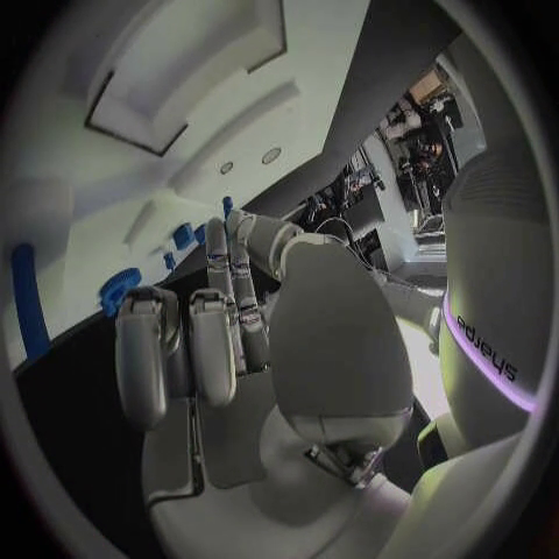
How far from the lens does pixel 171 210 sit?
121 mm

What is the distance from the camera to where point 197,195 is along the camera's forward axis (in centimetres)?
12.8

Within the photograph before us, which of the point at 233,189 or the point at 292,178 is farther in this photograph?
the point at 292,178

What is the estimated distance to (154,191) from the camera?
8.8 cm

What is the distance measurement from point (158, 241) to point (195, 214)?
50 millimetres

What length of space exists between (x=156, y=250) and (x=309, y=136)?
219 millimetres

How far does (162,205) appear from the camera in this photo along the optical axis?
10.6 cm

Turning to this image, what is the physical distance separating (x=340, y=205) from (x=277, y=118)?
0.657 meters

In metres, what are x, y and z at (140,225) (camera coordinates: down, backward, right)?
(-0.037, -0.103, -0.118)

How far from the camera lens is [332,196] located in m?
0.673

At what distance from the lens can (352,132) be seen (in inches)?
7.93

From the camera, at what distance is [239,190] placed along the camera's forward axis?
0.181m

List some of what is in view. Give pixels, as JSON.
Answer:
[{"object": "gear", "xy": [120, 288]}, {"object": "long blue bar", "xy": [28, 301]}]

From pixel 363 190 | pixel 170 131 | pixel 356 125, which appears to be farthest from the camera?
pixel 363 190

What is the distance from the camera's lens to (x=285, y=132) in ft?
0.398

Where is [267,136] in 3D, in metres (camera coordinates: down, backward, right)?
(-0.095, -0.111, -0.008)

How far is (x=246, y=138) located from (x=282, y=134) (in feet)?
0.142

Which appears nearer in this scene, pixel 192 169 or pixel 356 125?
pixel 192 169
